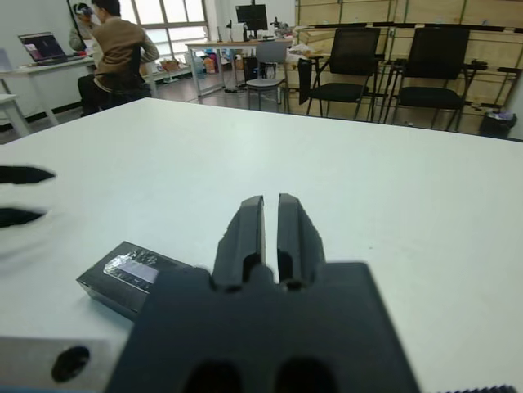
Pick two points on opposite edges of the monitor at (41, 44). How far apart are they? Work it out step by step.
Real size ≈ 24.3 cm
Endpoints: (39, 34), (44, 59)
Size in pixels = √((44 - 39)² + (59 - 34)²) = 25 px
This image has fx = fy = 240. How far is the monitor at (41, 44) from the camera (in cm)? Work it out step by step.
Distance = focal length × real size / size in pixels = 240 × 24.3 / 25 = 233.3 cm
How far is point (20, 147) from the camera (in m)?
0.558
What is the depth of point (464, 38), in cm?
181.8
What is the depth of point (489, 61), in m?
1.867
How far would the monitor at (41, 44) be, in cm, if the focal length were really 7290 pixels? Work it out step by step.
Distance = focal length × real size / size in pixels = 7290 × 24.3 / 25 = 7085.9 cm
